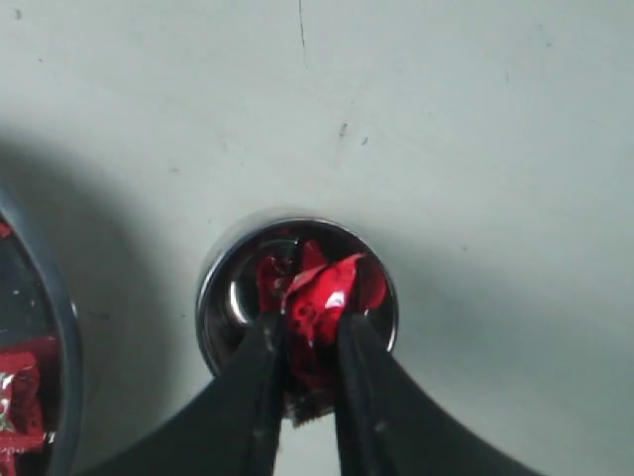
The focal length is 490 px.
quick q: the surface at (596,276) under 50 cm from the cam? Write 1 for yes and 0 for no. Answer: 1
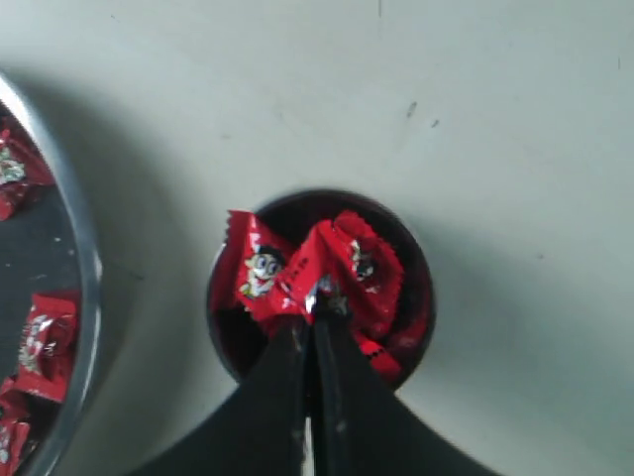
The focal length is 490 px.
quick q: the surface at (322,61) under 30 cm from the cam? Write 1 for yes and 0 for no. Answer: 1
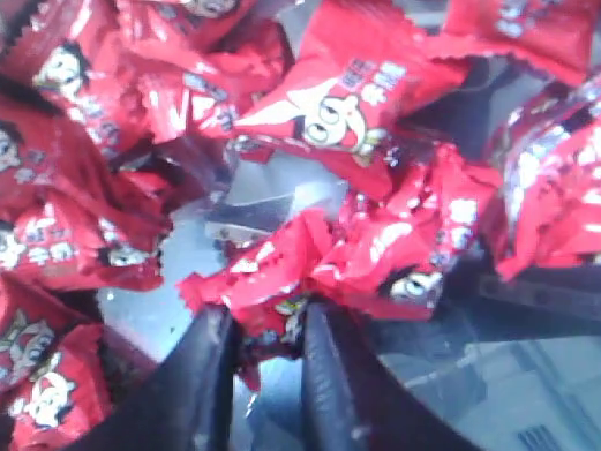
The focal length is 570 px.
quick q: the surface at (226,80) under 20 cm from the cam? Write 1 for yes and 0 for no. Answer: 1
